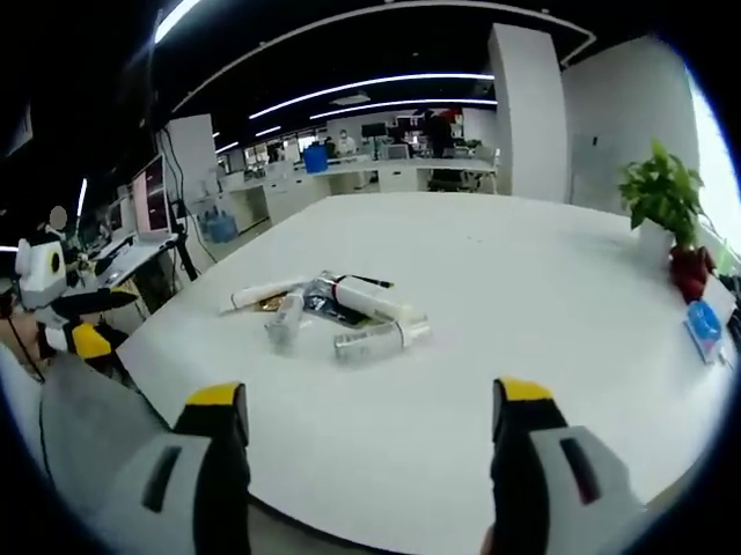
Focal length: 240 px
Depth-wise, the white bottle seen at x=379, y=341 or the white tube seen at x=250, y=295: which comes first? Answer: the white bottle
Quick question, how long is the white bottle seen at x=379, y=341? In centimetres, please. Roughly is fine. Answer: 12 cm
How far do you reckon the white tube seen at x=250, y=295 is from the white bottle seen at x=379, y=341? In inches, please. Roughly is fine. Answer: 10 in
